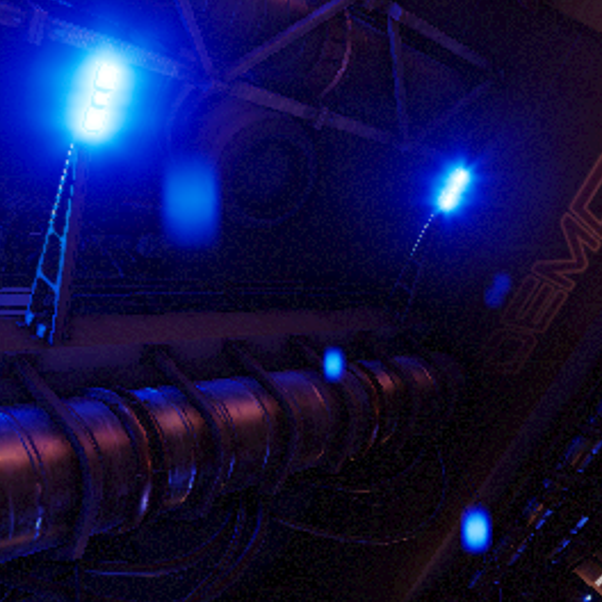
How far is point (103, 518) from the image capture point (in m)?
8.76

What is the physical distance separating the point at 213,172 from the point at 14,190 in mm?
3980

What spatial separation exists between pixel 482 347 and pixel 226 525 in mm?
7379

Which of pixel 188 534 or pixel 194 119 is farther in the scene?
pixel 194 119

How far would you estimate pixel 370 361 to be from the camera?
46.1 ft

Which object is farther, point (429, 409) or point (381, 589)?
point (381, 589)

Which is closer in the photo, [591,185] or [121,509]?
[121,509]

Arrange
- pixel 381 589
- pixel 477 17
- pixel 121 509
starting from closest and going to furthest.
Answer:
pixel 121 509
pixel 477 17
pixel 381 589

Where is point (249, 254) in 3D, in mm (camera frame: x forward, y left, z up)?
(20936, 1276, 1090)

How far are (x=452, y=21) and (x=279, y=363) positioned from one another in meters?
8.67

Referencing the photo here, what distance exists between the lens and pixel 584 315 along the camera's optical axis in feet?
46.0

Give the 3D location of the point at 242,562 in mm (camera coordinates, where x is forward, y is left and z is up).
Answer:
(10053, 812, -3739)

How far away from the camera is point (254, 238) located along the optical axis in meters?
20.8

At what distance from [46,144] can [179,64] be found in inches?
249

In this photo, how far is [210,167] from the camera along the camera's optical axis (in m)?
17.3

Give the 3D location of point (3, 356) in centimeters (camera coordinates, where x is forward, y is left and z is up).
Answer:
(889, 334, -73)

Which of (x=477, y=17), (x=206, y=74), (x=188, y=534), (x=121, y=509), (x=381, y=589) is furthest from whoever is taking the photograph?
(x=381, y=589)

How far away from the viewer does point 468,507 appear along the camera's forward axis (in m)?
15.8

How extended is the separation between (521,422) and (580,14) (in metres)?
7.55

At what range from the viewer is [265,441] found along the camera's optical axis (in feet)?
35.0

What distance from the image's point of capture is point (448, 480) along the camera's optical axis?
48.8 ft

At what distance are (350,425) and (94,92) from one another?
245 inches

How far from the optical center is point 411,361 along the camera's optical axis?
14.7m
